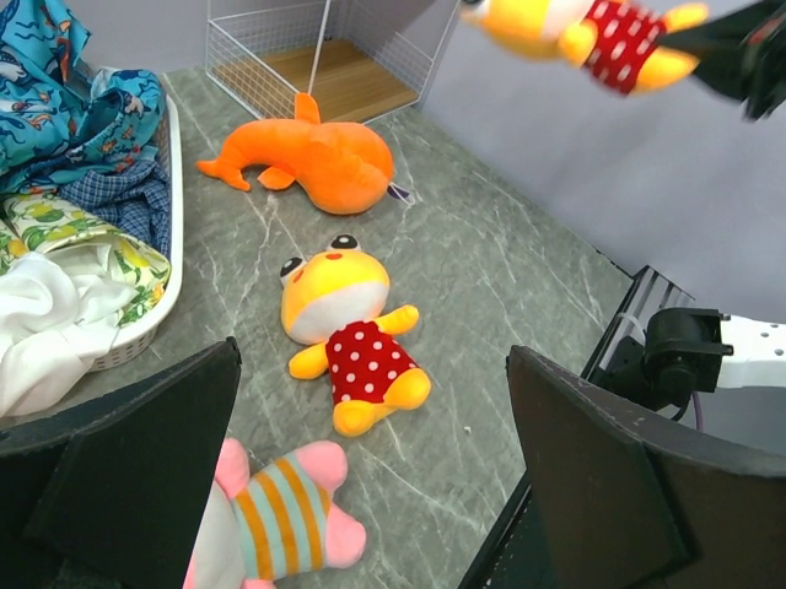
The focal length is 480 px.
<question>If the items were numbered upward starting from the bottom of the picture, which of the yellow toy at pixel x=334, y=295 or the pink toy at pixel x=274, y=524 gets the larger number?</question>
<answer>the yellow toy</answer>
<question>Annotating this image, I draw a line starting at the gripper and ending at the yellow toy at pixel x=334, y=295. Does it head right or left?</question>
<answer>left</answer>
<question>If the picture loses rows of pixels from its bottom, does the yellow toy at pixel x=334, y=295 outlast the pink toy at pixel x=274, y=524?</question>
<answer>yes</answer>
